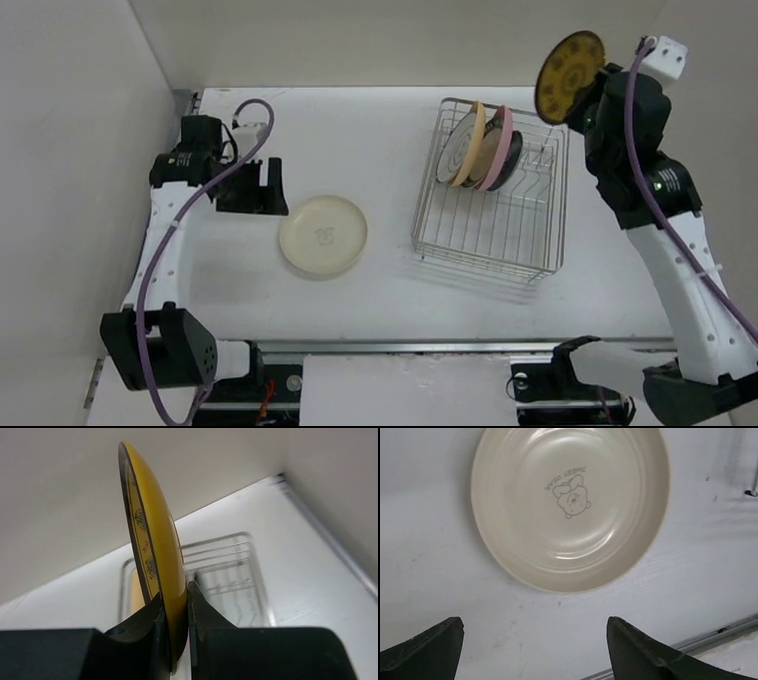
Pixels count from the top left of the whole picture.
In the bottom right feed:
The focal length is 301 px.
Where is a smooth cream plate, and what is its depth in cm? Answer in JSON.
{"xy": [527, 518], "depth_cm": 29.4}
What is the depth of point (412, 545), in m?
0.28
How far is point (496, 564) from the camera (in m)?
0.31
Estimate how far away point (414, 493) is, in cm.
26.6
